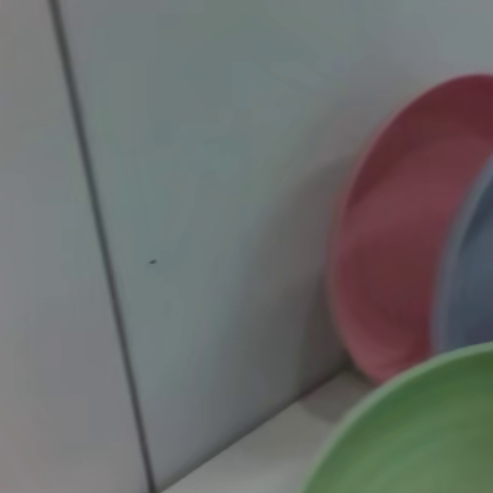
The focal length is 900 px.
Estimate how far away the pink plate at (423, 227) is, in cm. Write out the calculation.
Real size ≈ 17.7 cm
Edge pixels: (350, 355), (477, 74)
Apparent size = √((477 − 350)² + (355 − 74)²) = 308 px
Distance from the camera = focal length × real size / apparent size = 900 × 17.7 / 308 = 51.7 cm
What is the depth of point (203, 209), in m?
0.49
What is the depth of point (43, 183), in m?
0.42
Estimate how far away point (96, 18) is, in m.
0.42
